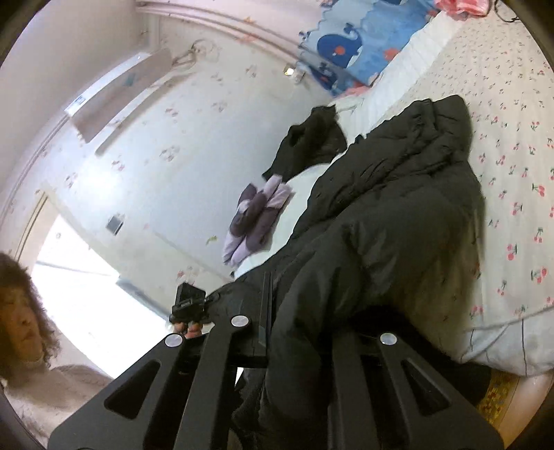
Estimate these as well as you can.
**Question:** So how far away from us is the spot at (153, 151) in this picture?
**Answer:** Close to 110.6 centimeters.

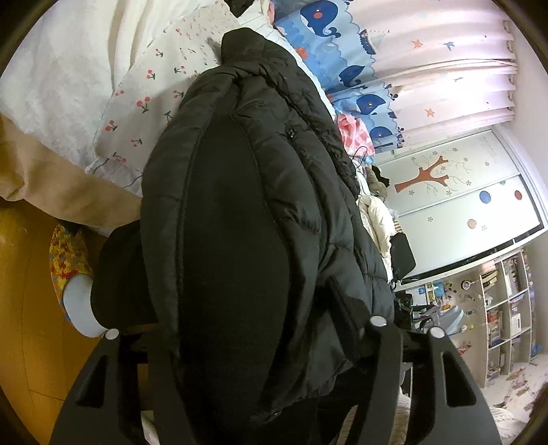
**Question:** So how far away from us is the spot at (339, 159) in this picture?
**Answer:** Close to 38.4 centimeters.

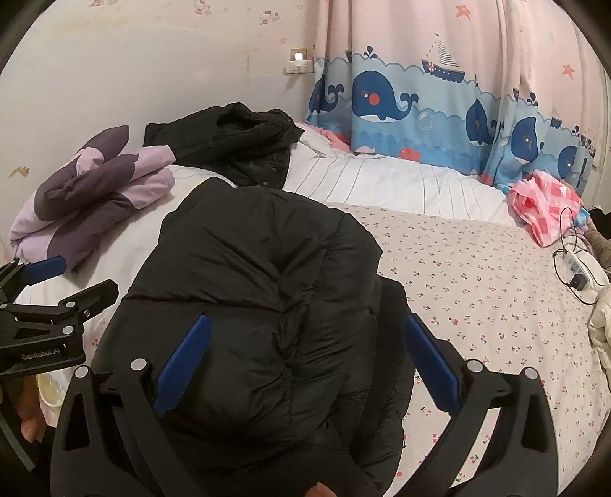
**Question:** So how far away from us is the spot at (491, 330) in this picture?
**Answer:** Close to 28.5 centimeters.

